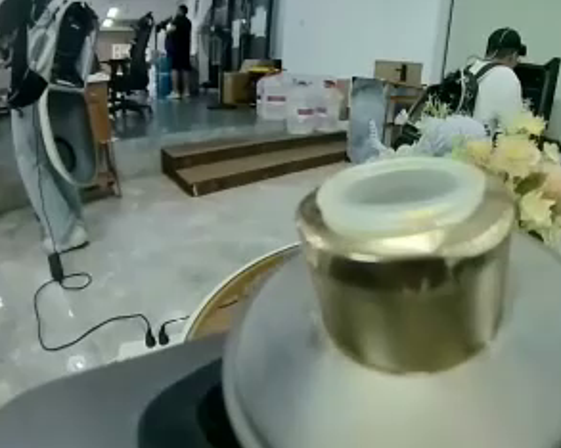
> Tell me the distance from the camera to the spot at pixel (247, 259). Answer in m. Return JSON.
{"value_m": 1.37}
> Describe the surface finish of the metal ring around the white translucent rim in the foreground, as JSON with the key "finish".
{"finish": "shiny"}
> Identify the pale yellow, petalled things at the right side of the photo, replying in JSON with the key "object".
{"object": "flowers"}
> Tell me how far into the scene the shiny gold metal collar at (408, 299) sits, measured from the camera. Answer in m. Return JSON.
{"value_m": 0.06}
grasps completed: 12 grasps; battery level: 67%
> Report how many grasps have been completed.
12 grasps have been completed.
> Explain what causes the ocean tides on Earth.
Tides are caused mainly by the gravitational pull of the Moon, with a smaller effect from the Sun.
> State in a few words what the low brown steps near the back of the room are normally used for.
Stepping up to a higher floor
